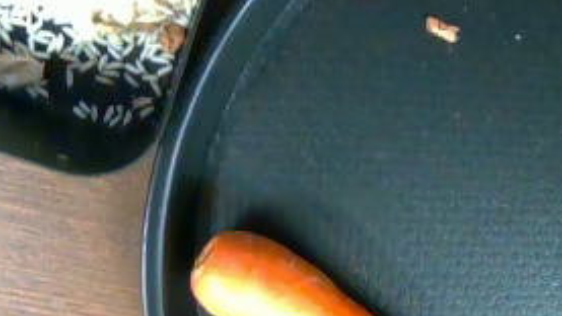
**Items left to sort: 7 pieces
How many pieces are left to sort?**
There are 7 pieces left to sort.

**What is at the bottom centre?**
an orange carrot

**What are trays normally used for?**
They are used for holding or carrying things.

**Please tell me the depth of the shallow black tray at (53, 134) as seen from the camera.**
24.1 centimeters

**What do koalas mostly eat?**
Koalas mostly eat eucalyptus leaves.

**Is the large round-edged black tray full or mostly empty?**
mostly empty

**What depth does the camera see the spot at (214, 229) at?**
26.1 centimeters

